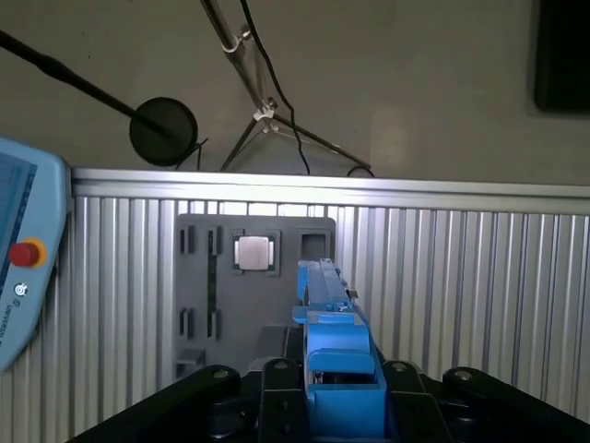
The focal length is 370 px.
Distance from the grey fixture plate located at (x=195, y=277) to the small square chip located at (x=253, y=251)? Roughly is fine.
82 mm.

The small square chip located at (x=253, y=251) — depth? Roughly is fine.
457 mm.

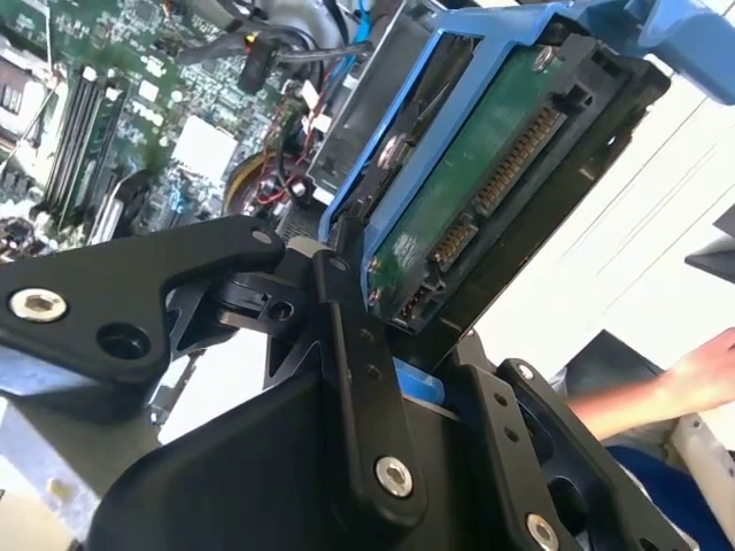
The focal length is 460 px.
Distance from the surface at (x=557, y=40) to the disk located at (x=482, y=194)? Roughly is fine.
35 mm.

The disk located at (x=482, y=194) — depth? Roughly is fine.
99 mm.

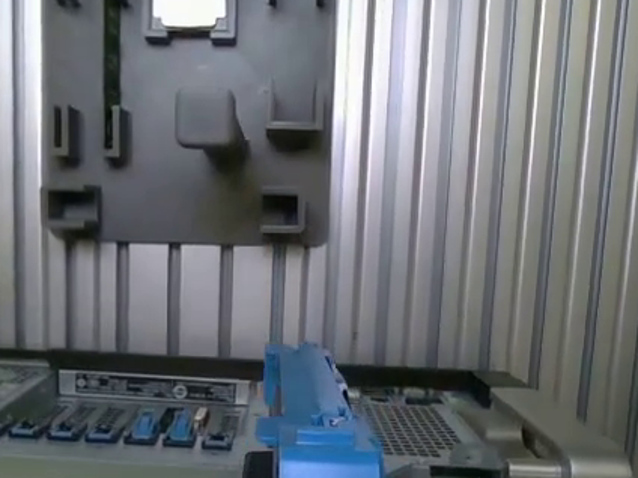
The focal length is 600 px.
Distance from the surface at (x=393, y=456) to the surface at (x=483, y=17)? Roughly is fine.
326 mm.

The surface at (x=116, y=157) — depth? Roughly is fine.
408 mm.

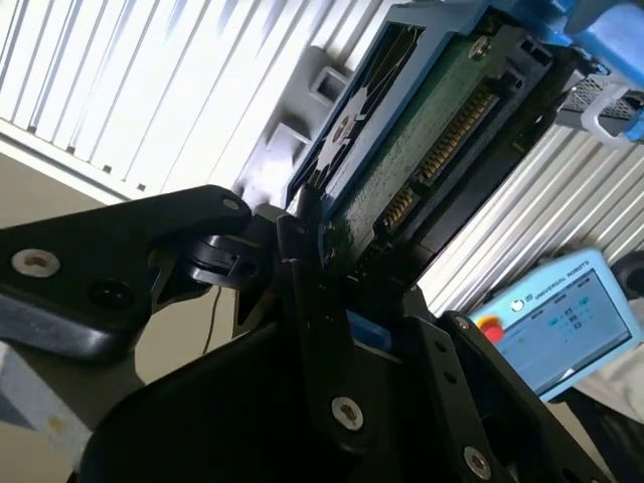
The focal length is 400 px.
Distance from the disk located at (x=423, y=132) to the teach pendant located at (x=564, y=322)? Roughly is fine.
552 mm.

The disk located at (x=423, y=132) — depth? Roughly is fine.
108 mm.

